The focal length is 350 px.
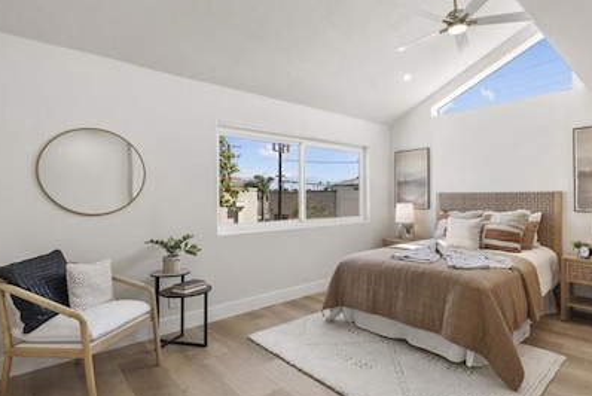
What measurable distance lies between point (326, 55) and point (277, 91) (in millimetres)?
751

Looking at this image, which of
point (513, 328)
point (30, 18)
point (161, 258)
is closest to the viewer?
point (513, 328)

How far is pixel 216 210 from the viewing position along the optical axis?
381 cm

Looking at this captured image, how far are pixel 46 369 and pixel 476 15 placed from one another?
490 cm

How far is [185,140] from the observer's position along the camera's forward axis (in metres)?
3.62

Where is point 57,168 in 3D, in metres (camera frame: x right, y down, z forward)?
(-1.76, -0.22, 3.05)

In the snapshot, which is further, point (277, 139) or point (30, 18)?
point (277, 139)

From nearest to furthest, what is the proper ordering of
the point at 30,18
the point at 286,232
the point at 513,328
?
the point at 513,328, the point at 30,18, the point at 286,232

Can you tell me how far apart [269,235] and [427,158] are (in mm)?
2494

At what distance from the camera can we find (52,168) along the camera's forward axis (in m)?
3.04

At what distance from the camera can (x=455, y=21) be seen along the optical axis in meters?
2.56

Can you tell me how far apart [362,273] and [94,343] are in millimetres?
1962

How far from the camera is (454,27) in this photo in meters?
2.63

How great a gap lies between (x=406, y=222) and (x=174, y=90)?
3.24 metres

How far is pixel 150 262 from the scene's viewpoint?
344 centimetres

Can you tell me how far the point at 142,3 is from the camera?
109 inches

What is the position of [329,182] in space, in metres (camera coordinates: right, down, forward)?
(0.53, -0.22, 4.95)

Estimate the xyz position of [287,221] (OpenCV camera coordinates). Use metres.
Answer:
(-0.05, 0.29, 4.54)

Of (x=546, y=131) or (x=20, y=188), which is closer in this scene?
(x=20, y=188)

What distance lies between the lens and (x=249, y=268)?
13.1 ft

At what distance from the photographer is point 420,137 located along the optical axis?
4912mm

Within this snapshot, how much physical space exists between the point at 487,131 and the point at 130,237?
4.11m

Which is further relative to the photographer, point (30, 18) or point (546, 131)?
point (546, 131)
